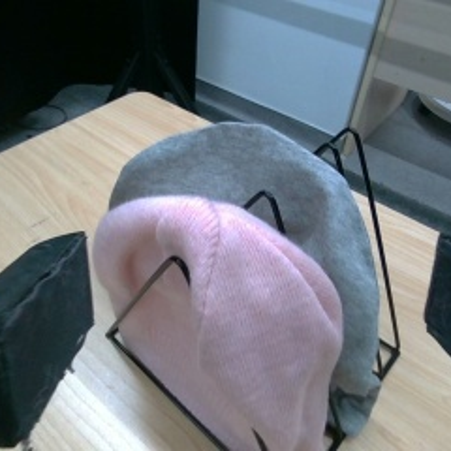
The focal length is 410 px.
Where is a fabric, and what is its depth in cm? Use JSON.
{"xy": [233, 335], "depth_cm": 17.6}
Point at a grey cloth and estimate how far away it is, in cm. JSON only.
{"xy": [222, 162], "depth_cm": 24.4}
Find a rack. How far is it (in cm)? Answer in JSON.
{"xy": [260, 196], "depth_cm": 23.3}
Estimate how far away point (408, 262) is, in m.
0.42
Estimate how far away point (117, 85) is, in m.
1.50
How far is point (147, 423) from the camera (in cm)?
29.8
